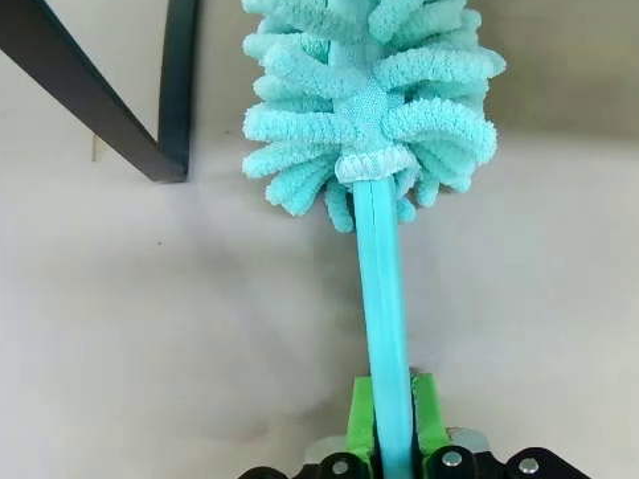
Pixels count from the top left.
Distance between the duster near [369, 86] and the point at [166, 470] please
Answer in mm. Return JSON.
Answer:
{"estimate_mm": 138}
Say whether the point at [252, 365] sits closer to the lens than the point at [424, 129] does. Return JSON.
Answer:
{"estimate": false}
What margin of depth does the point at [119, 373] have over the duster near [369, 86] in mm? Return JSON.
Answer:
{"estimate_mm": 40}
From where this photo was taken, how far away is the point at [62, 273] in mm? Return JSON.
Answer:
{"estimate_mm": 151}
